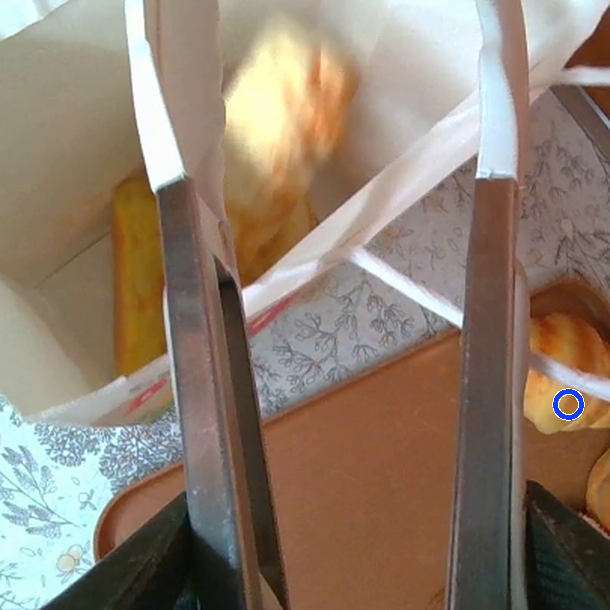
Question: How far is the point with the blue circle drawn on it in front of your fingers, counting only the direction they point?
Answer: Approximately 23.5 centimetres

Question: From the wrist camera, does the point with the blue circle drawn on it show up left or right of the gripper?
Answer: Right

